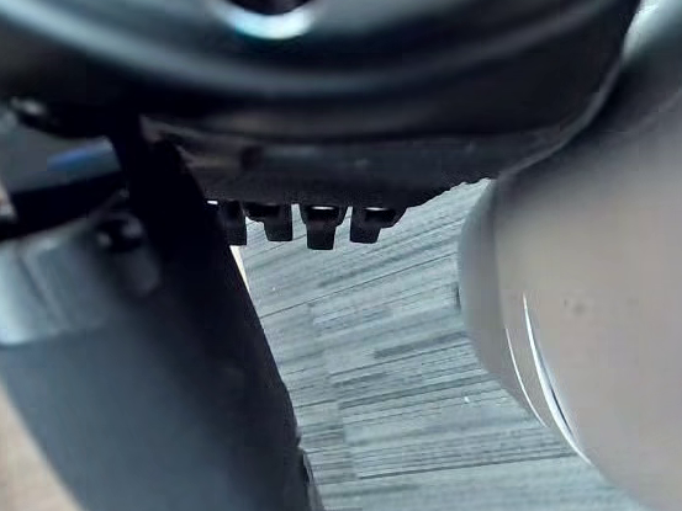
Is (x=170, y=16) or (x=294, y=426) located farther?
(x=294, y=426)

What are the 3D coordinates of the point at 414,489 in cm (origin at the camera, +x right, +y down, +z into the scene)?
(12.1, 38.4, 59.8)

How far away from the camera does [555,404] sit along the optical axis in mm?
93

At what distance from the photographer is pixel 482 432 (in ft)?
1.830

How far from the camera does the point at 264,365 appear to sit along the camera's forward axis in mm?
63

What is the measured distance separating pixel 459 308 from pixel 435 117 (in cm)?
55.6

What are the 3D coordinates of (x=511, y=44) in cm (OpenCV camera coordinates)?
(2.1, -2.5, 4.7)

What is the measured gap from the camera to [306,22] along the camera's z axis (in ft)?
0.138

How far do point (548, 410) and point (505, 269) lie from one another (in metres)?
0.039

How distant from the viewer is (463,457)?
568mm

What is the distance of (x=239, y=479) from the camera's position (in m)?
0.059

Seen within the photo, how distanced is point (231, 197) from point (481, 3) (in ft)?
0.180

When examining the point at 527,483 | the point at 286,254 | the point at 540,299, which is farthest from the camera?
the point at 286,254

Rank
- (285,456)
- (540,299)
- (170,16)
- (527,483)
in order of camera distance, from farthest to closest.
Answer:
1. (527,483)
2. (540,299)
3. (285,456)
4. (170,16)

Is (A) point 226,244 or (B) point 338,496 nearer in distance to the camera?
(A) point 226,244

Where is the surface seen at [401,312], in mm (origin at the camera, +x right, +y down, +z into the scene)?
(99, 93, 612)

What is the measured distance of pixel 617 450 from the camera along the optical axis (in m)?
0.081

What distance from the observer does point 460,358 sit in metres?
0.573

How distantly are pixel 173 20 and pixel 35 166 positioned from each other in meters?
0.024

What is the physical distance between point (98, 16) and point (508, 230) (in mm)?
90

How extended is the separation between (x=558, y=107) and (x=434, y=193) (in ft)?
0.101

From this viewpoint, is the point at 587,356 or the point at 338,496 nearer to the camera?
the point at 587,356

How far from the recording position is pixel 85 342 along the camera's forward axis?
0.045 meters
